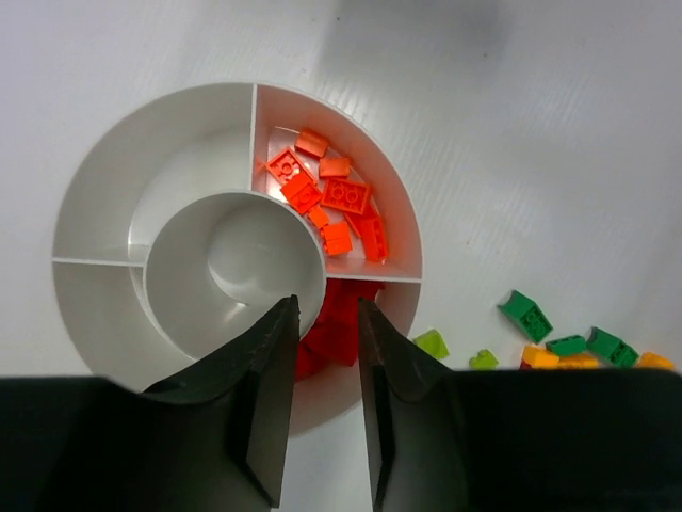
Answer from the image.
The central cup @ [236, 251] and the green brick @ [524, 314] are 7 in apart.
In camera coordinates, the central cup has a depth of 8 in.
